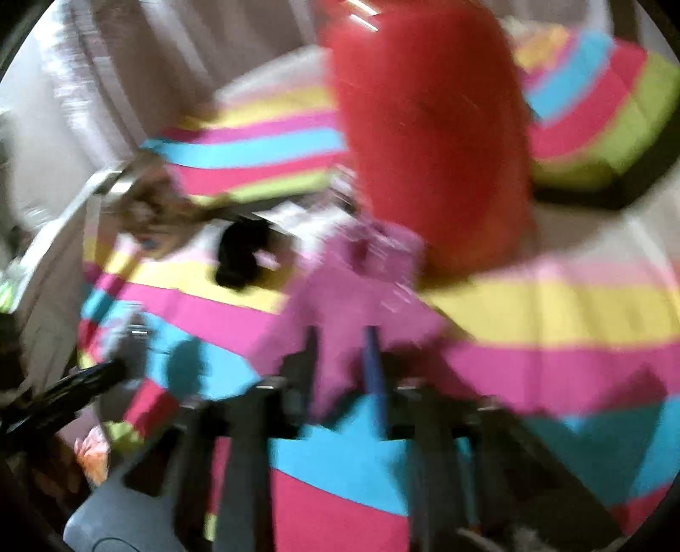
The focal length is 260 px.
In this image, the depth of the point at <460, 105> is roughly 10 cm.
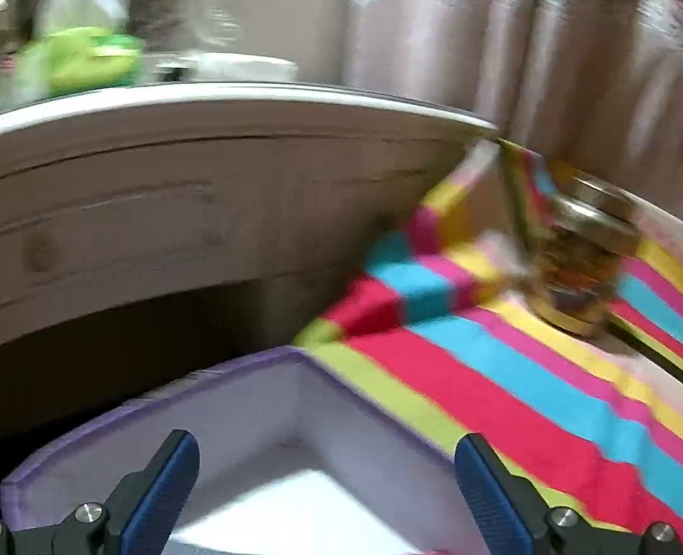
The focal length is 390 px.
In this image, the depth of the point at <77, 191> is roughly 24 cm.
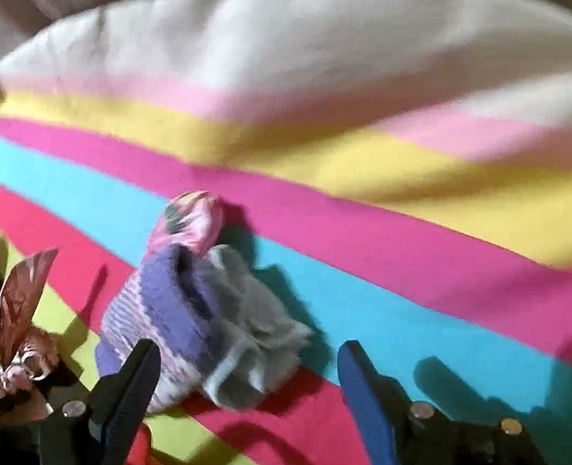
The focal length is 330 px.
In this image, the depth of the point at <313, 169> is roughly 18 cm.
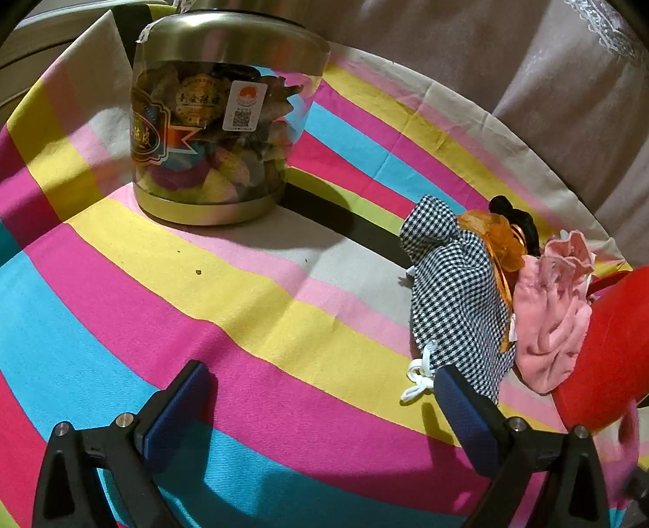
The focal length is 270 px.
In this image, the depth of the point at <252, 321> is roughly 14 cm.
